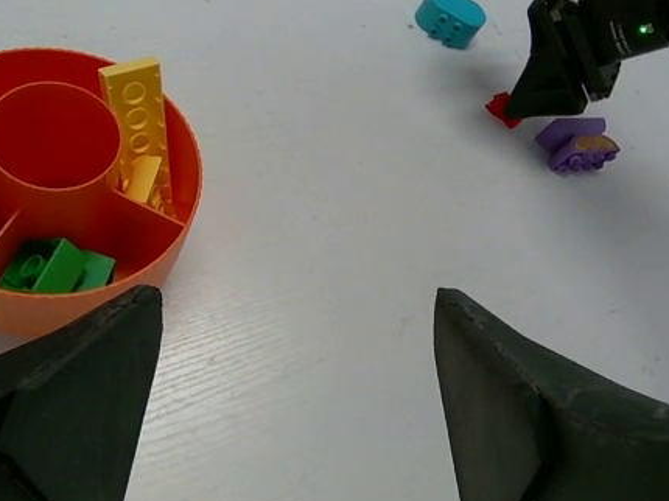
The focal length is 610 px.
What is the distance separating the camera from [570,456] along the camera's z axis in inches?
2.74

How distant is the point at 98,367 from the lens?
0.358 feet

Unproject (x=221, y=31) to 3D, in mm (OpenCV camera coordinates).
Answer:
(-95, -185, 507)

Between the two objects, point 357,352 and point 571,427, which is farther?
point 357,352

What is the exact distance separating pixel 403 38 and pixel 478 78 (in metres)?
0.085

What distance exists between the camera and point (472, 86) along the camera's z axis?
1.950 feet

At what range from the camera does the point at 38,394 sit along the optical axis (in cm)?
8.6

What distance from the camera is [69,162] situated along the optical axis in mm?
342

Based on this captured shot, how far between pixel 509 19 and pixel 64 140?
52.0 cm

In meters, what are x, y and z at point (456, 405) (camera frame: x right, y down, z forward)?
(0.024, 0.031, 0.124)

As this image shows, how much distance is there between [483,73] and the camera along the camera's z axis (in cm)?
60.9

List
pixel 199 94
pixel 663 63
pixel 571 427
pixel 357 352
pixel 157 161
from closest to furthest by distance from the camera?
1. pixel 571 427
2. pixel 157 161
3. pixel 357 352
4. pixel 199 94
5. pixel 663 63

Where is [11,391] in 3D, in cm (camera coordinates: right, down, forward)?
(-4.3, 1.9, 8.1)

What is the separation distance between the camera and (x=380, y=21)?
23.09 inches

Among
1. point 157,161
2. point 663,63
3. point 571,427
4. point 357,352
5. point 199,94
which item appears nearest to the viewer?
point 571,427

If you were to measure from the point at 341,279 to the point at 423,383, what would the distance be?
94 mm

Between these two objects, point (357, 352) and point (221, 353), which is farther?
point (357, 352)

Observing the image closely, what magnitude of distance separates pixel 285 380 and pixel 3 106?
0.753ft

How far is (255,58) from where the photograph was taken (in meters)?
0.508

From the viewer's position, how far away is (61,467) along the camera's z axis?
94mm

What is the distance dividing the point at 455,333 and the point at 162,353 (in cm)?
28.8

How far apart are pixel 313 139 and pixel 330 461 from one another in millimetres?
247
